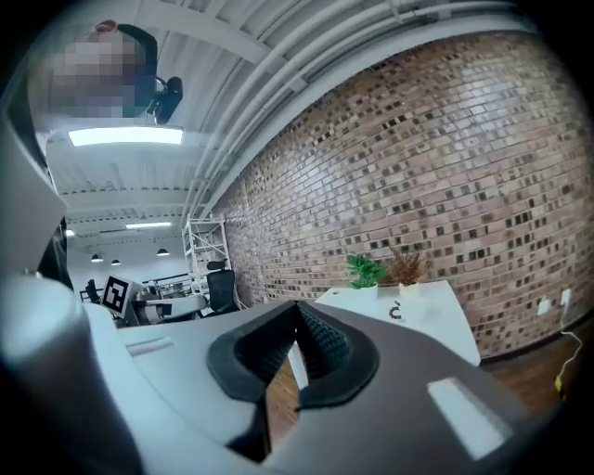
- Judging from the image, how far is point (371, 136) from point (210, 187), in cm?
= 318.8
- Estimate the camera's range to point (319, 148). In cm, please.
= 103.6
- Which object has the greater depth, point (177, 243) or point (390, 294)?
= point (177, 243)
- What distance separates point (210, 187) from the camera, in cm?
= 277.0
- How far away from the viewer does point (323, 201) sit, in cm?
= 107.0
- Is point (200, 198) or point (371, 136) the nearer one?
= point (371, 136)
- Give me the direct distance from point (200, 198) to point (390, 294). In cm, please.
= 344.4
